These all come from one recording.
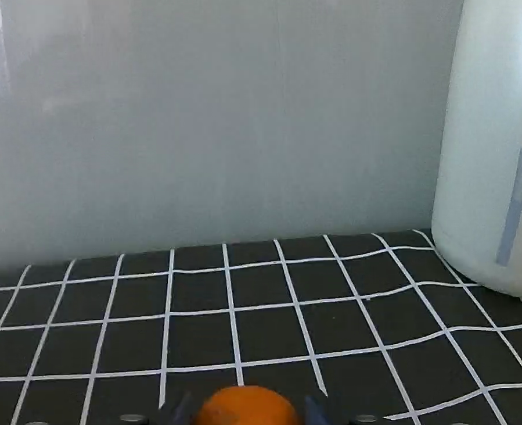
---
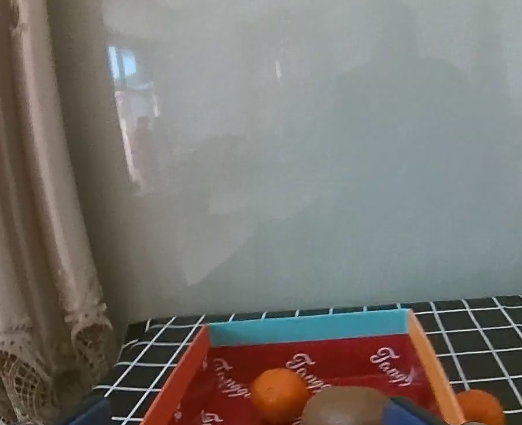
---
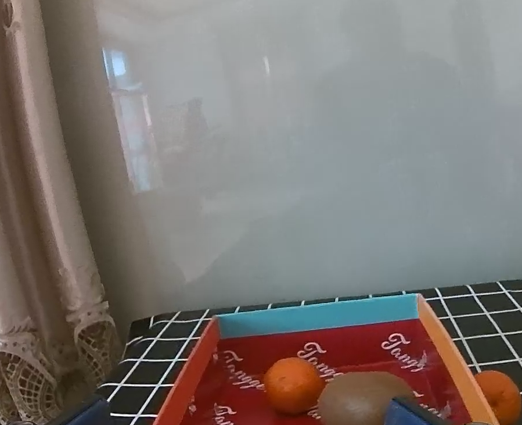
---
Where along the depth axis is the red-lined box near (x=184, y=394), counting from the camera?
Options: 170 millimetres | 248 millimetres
248 millimetres
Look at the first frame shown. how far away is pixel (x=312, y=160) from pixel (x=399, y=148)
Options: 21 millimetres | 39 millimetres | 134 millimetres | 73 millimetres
73 millimetres
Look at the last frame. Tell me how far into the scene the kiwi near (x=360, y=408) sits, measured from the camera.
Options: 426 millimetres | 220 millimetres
220 millimetres
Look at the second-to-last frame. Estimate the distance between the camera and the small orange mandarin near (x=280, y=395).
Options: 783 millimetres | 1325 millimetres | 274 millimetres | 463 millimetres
274 millimetres
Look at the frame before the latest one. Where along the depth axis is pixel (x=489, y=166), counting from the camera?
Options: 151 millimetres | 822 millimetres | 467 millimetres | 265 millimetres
467 millimetres
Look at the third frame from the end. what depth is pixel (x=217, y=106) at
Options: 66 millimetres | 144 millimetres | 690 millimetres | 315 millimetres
315 millimetres
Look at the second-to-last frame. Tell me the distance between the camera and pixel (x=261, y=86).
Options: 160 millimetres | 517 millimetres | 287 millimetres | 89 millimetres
517 millimetres
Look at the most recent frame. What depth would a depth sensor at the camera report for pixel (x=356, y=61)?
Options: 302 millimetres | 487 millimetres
487 millimetres
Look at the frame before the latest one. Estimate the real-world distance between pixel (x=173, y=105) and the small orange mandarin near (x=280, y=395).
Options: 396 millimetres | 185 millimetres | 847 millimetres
396 millimetres
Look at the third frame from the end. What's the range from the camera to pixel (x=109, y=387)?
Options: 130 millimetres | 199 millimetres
199 millimetres
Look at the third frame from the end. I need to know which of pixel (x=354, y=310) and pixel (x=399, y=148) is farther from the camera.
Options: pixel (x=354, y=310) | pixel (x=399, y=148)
pixel (x=399, y=148)
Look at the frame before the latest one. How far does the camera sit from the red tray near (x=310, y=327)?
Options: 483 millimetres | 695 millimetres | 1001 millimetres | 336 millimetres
336 millimetres
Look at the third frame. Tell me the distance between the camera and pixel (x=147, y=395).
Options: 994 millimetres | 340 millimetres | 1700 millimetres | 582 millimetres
340 millimetres
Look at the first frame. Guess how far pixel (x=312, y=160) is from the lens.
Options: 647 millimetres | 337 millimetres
337 millimetres
